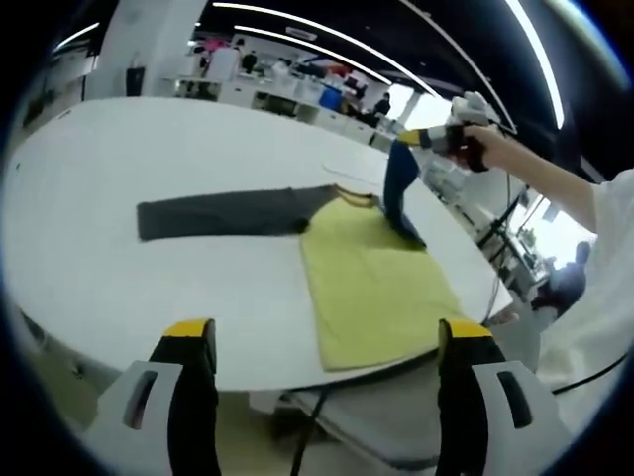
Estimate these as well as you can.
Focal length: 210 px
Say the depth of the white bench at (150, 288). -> 18 centimeters.
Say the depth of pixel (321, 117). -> 226 centimeters.
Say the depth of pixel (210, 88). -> 359 centimeters.
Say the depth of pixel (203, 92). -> 358 centimeters.
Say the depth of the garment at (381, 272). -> 39 centimeters.
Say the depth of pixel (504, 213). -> 84 centimeters.
